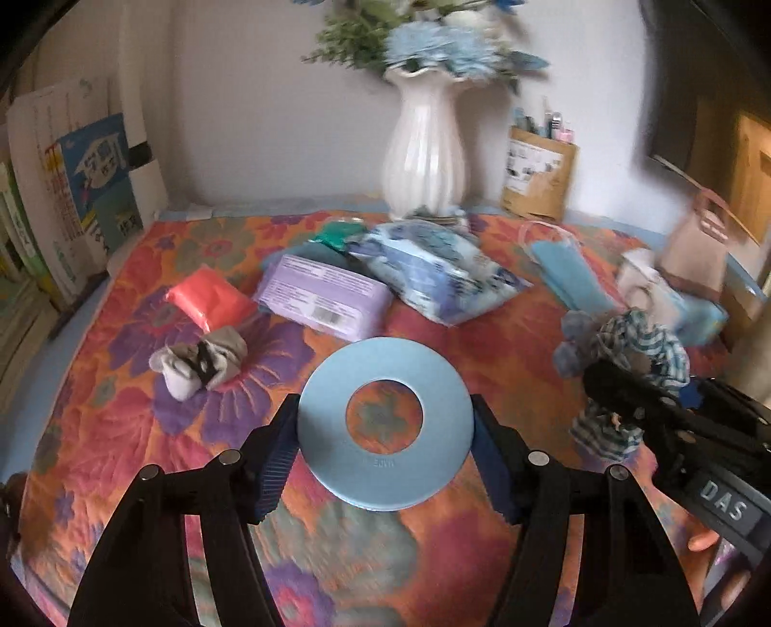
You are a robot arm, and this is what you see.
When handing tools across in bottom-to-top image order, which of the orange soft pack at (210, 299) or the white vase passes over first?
the orange soft pack
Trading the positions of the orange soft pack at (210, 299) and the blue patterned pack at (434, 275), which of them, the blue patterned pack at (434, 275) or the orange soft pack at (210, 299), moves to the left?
the blue patterned pack
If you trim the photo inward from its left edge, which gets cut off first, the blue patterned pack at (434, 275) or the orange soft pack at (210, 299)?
the orange soft pack
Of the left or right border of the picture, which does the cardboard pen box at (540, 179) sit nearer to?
right
